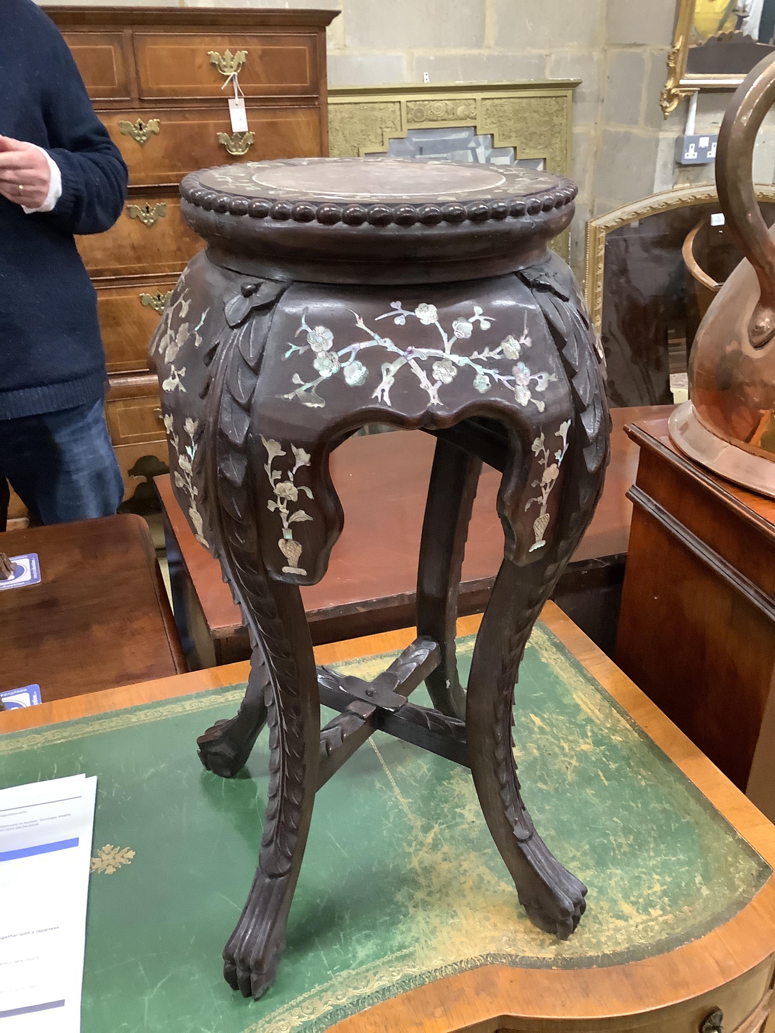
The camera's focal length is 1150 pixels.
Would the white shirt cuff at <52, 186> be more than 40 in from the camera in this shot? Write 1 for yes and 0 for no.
1
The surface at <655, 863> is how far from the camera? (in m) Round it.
Its depth is about 1.35 m.
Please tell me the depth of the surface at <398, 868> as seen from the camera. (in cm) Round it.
Estimated at 136 cm.
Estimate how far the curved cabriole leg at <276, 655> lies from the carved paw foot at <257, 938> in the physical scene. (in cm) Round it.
My estimate is 31 cm.
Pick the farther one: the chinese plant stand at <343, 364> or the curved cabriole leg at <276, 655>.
The curved cabriole leg is further.
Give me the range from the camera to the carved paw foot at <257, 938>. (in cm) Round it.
I'd estimate 121 cm.
